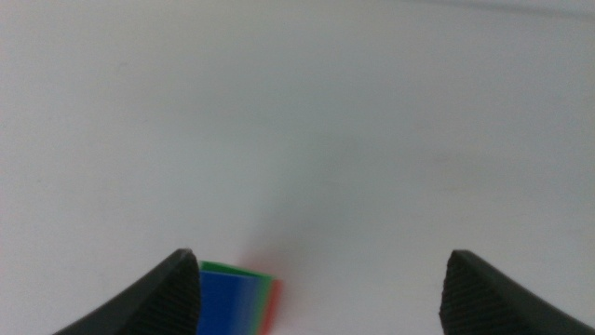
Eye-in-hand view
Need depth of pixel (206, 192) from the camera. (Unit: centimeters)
approximately 43.1cm

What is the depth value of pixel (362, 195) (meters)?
approximately 0.414m

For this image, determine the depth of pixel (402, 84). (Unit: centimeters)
approximately 44.3cm

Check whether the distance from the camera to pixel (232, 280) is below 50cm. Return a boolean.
true

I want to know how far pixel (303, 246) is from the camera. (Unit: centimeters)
approximately 40.6cm

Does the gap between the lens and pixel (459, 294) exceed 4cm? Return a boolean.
true

